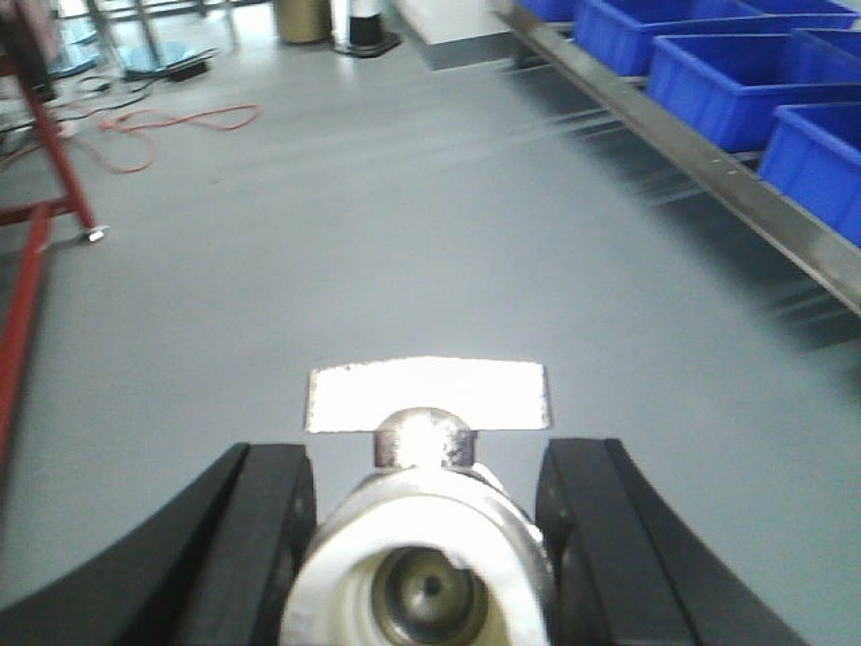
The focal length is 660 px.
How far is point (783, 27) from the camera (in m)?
1.789
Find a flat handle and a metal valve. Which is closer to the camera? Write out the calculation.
Flat handle: at (428, 393), depth ≈ 14.0 cm
Metal valve: at (420, 557), depth ≈ 10.9 cm
Comparison: 10.9 < 14.0
Closer: metal valve
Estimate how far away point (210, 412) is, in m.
1.526
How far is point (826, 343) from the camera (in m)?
1.603
